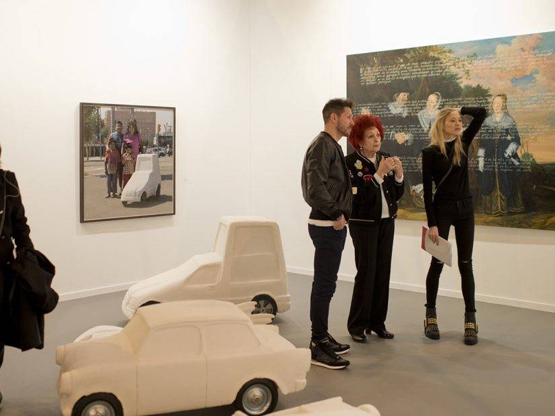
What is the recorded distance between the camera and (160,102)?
7358mm

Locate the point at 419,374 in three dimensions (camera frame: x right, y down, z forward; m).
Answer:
(0.92, 1.08, 4.35)

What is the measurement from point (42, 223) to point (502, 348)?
4.25 m

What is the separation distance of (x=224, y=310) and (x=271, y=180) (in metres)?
4.69

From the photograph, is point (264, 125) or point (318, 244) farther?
point (264, 125)

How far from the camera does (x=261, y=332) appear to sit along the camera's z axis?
3782mm

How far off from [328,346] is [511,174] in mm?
2851

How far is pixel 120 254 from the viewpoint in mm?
7026

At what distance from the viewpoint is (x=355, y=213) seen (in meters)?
4.93

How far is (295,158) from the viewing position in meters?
8.02

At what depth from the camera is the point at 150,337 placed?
3382 millimetres

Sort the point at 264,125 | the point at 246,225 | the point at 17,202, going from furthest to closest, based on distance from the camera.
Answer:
the point at 264,125 > the point at 246,225 > the point at 17,202

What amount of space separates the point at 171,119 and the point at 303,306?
8.75 feet

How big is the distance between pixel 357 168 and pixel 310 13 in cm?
352

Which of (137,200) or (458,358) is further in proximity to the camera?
(137,200)

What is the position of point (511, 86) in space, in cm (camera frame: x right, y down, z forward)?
(217, -113, 627)

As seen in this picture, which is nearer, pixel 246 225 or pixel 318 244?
pixel 318 244

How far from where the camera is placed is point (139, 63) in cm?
712

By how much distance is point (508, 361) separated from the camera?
4.67 metres

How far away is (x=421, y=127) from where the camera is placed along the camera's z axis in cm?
687

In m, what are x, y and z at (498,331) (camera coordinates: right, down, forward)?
(1.79, 1.00, 5.45)

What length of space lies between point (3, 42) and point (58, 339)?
2755 millimetres

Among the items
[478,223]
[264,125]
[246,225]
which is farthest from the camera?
[264,125]
